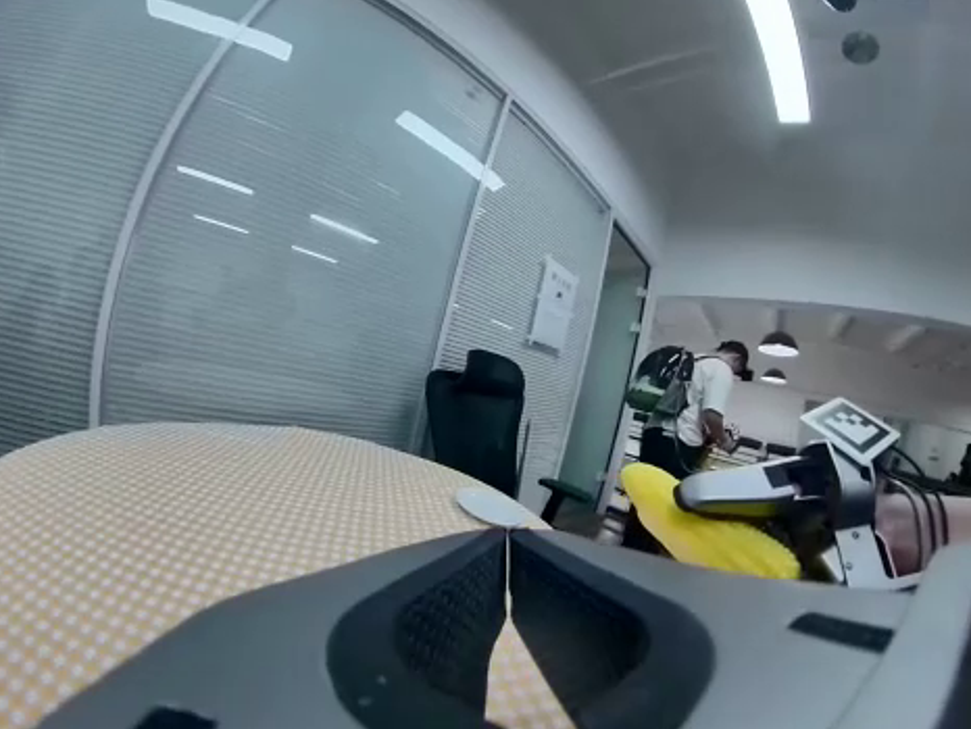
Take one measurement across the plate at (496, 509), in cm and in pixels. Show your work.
True size ≈ 16.4 cm
Edge pixels: (457, 498), (532, 517)
Size in the image = √((532 - 457)² + (517 - 498)²) = 77 px
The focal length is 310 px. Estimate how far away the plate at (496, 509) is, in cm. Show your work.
Depth = focal length · true size / size in the image = 310 · 16.4 / 77 = 66.0 cm
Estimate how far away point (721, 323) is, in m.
2.942
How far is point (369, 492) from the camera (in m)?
0.587
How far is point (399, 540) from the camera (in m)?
0.448
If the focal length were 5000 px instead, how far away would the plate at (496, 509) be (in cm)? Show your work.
Depth = focal length · true size / size in the image = 5000 · 16.4 / 77 = 1064.9 cm
